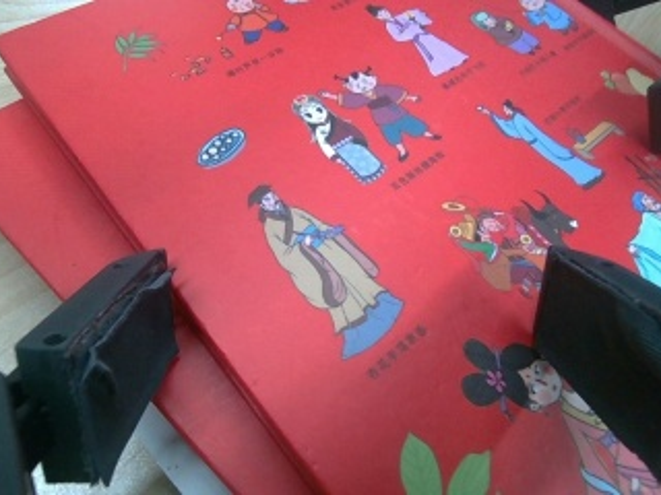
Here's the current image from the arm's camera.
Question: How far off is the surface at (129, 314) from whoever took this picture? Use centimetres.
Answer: 6.8

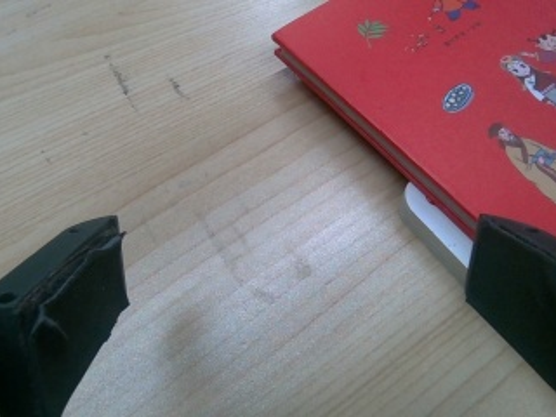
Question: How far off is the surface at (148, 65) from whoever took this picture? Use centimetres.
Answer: 17.6

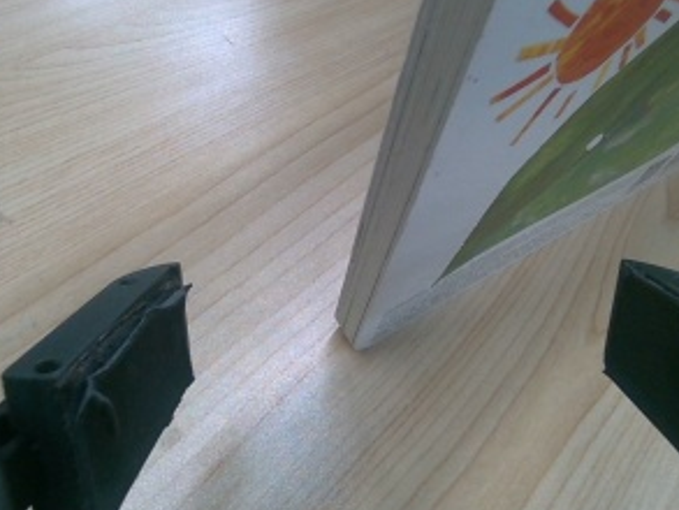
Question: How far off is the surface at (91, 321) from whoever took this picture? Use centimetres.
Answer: 7.3

